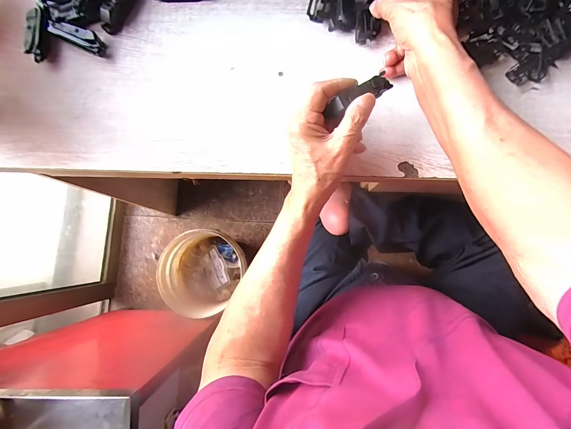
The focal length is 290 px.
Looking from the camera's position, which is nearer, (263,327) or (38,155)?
(263,327)

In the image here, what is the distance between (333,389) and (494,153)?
252mm

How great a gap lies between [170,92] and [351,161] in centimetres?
25.7

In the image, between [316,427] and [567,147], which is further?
[567,147]

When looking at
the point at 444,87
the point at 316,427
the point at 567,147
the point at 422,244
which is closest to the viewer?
the point at 316,427

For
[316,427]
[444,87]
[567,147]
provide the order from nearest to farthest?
[316,427] → [444,87] → [567,147]

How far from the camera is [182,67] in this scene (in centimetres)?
38.9

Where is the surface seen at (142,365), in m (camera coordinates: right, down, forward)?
(-0.614, 0.650, 1.239)

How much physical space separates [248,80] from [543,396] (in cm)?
41.9

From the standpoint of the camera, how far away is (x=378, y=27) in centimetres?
38.5

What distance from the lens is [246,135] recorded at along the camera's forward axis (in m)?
0.38

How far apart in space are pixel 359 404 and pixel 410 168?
0.27m

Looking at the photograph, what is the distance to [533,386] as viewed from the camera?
7.93 inches

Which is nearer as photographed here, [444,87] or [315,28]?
[444,87]

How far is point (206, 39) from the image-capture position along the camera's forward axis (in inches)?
15.50

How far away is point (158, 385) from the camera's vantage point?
455 mm

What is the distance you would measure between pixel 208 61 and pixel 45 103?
0.23 m

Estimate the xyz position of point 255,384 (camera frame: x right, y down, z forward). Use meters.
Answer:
(-0.032, 0.179, 0.303)

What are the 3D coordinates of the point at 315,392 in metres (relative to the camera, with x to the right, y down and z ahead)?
(0.028, 0.162, 0.263)

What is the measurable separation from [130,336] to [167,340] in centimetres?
19.5

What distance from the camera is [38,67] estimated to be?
386 mm

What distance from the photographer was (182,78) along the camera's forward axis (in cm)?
38.7

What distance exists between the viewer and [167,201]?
40.80 inches
